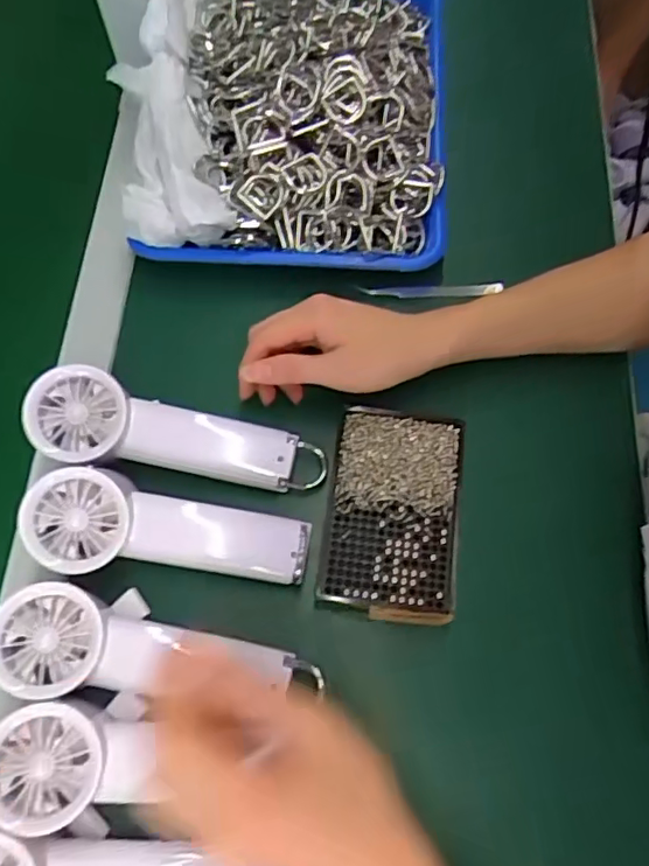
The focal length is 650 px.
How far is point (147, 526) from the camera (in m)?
0.393
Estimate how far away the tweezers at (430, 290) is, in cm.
52.0
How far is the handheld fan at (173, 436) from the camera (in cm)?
43.7
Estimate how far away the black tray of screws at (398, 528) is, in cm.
44.0
